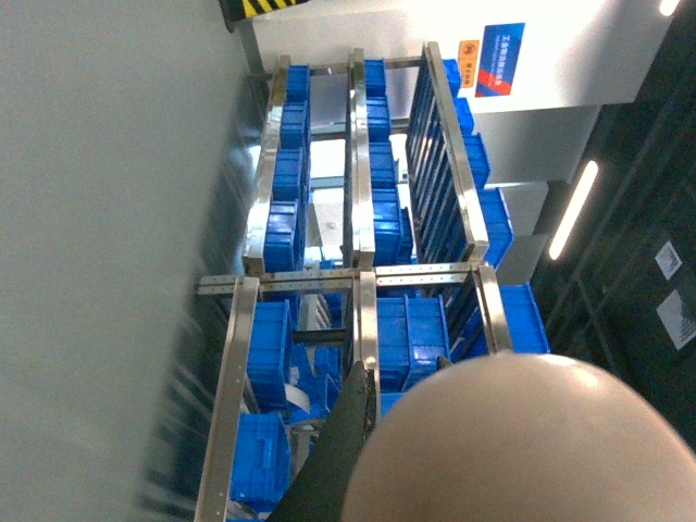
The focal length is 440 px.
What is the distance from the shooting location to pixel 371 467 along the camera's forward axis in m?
0.08

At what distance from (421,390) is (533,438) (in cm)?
2.2

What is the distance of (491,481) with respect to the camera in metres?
0.07

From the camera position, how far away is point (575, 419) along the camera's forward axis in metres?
0.07

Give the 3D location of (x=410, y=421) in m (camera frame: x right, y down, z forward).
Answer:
(0.009, 0.027, 0.079)

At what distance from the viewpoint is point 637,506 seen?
6.2 cm

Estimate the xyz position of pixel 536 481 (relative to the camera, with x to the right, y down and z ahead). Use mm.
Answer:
(27, 32, 65)

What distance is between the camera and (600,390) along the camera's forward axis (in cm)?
7.5

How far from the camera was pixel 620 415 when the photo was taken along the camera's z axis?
0.07 meters

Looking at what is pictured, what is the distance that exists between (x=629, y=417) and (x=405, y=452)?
0.04m

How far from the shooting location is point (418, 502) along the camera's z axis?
0.224ft

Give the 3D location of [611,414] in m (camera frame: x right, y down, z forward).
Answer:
(0.041, 0.024, 0.071)

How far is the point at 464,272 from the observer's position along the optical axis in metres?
2.07

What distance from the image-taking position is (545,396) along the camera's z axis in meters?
0.07

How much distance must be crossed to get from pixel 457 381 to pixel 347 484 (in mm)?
27
